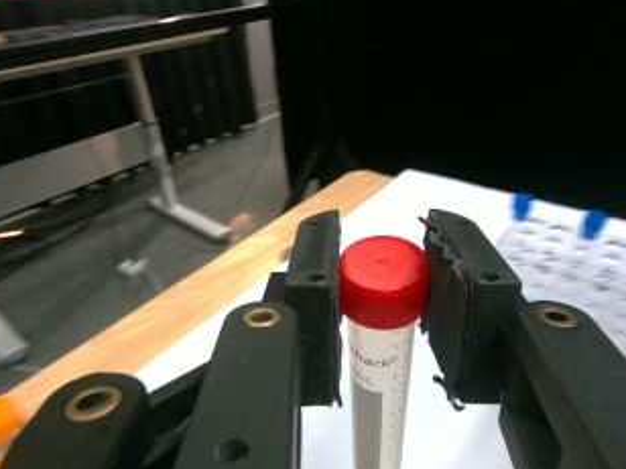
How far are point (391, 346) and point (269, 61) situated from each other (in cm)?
287.3

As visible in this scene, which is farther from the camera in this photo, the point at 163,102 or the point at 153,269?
the point at 163,102

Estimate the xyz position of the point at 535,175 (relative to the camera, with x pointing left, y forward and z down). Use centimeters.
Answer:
(-54.5, 104.3, -14.5)

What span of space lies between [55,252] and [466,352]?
6.289ft

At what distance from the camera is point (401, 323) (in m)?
0.087

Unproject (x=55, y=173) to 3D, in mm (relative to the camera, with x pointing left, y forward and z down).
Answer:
(877, 1556, -209)

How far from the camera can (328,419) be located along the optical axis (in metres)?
0.332

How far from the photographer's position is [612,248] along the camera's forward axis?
36.9 centimetres

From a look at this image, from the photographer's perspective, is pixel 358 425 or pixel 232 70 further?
pixel 232 70

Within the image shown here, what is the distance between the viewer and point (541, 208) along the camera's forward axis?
571 mm

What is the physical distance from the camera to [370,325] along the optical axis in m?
0.088

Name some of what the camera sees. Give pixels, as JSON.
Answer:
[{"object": "clear plastic tray", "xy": [612, 281]}, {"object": "clear red-capped tube", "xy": [381, 295]}]

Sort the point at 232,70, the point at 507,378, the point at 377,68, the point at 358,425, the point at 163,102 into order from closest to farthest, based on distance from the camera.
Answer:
the point at 507,378 < the point at 358,425 < the point at 377,68 < the point at 163,102 < the point at 232,70

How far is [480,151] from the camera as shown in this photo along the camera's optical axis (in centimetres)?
114.5

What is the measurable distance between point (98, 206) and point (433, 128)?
151.4 centimetres

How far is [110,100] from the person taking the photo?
6.402 ft

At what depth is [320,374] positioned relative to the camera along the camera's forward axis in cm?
7.9

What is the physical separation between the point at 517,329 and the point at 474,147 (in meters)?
1.187
